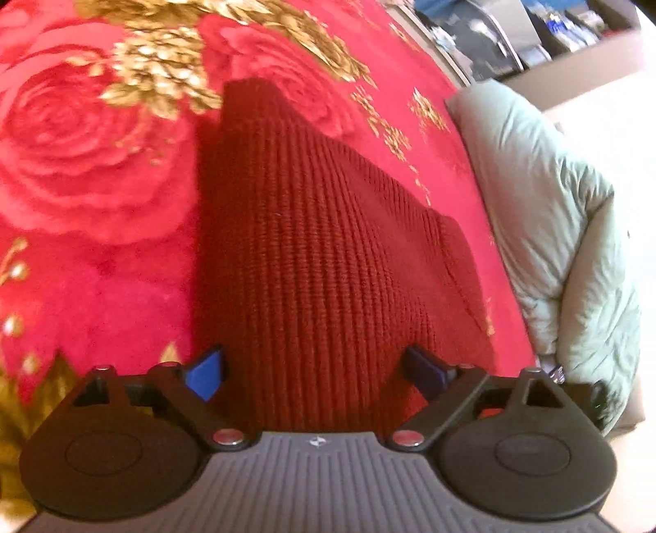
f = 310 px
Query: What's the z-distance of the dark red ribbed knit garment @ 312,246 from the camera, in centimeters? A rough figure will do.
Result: 14 cm
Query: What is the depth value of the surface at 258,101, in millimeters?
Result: 192 mm
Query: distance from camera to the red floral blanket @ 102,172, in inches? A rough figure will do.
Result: 6 in
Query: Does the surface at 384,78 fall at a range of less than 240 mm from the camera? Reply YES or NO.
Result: NO
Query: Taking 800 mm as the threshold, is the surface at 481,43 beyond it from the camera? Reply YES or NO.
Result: YES
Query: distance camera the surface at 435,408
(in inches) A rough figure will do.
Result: 3 in
